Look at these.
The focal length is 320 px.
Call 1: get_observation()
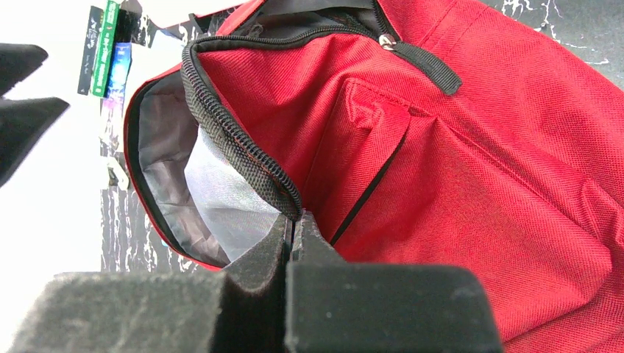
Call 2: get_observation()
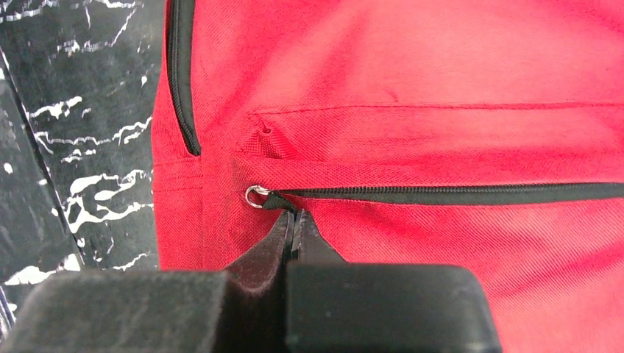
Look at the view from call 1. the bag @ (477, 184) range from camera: 198 mm
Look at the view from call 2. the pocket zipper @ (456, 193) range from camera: 152 mm
